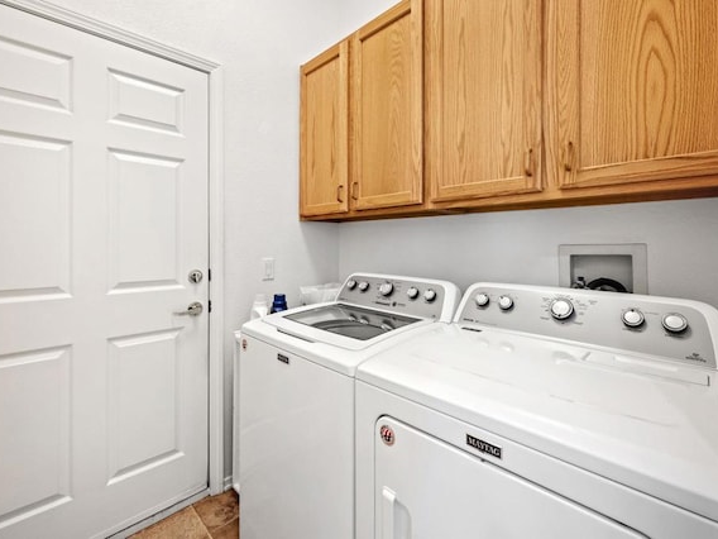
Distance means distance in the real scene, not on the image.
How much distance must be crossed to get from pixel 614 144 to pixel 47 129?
6.39ft

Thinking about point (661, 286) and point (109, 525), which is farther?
point (109, 525)

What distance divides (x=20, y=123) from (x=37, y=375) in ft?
3.07

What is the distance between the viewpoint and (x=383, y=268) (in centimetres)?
201

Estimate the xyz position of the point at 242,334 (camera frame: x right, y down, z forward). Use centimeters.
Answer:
(-48, 27, 145)

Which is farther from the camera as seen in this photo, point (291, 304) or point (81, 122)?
point (291, 304)

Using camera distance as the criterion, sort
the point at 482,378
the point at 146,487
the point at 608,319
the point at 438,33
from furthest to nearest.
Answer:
the point at 146,487 → the point at 438,33 → the point at 608,319 → the point at 482,378

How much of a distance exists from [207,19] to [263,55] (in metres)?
0.29

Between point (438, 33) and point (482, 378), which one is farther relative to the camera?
point (438, 33)

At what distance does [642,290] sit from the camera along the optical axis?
1176 millimetres

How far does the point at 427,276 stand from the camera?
180cm

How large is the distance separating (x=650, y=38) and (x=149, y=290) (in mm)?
1986

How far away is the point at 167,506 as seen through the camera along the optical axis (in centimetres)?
167

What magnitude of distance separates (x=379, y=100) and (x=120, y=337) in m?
1.55

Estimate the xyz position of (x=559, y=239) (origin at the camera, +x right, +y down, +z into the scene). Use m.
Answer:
(0.79, -0.12, 1.36)

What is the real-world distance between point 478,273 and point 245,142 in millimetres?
1367

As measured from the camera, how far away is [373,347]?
41.8 inches

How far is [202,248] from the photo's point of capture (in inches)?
68.9

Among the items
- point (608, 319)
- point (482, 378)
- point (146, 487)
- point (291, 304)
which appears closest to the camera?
point (482, 378)

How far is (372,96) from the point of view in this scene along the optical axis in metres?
1.64

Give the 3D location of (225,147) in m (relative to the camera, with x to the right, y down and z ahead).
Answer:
(-0.67, -0.62, 1.80)

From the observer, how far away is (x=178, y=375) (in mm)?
1704

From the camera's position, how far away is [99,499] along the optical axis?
1.50 meters
